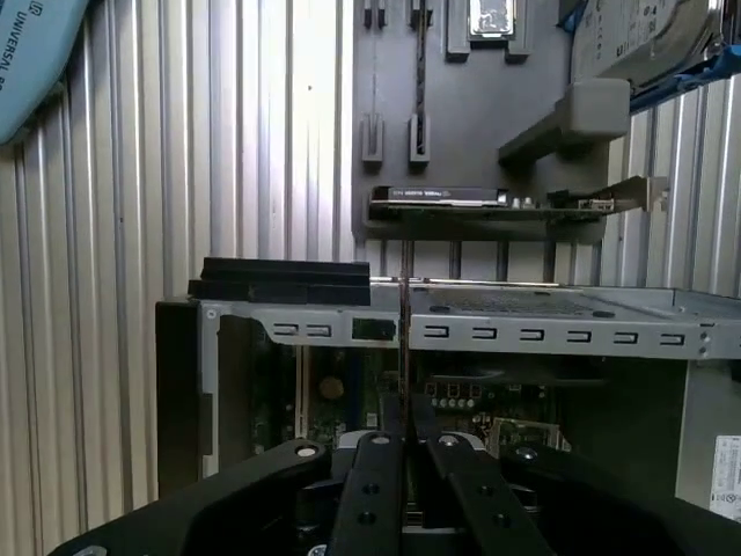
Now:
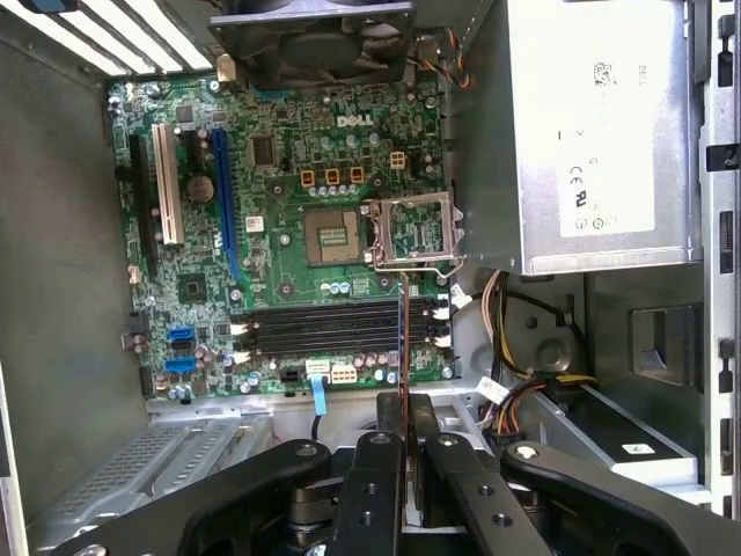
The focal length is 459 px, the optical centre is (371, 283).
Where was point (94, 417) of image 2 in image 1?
out of view
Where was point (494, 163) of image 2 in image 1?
[634, 471]
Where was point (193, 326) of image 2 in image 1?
hidden
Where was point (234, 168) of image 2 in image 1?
[363, 371]
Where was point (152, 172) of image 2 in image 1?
[288, 368]
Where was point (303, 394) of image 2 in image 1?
out of view
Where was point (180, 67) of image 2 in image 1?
hidden
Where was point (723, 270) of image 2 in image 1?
out of view
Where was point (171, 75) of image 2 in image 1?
hidden
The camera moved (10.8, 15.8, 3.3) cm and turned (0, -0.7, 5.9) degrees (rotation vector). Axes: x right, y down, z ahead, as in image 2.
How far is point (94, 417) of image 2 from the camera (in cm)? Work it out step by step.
Same point in image 1: out of view, so can't triangulate
Depth ~ 30.0 cm
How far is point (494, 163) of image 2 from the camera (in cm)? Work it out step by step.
Same point in image 1: (634, 471)
Lens distortion: small
Corrected for the turn = (634, 471) rotated by (0, 0.7, -5.9) degrees = (660, 444)
Disparity in y = 444 - 163 = 281 px
Pixels from centre = 444 - 283 = 161 px
Depth = (focal length * move down - pixels from centre * move ahead) / disparity = (459 * 15.8 - 161 * 3.3) / 281 = (7252.2 - 531.3) / 281 = 6720.9 / 281 = 23.9 cm
